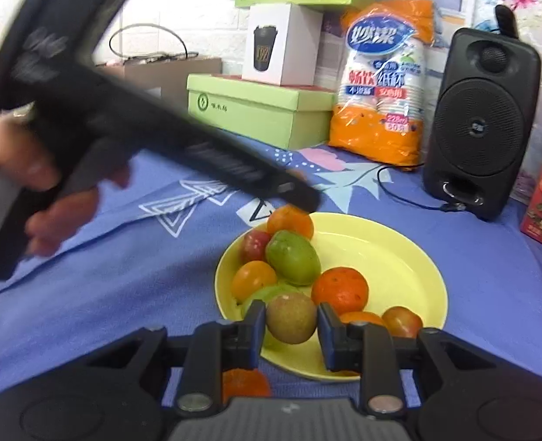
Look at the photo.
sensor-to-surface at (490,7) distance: 334 millimetres.
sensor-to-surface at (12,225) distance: 117 millimetres.
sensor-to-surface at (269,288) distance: 219 millimetres.
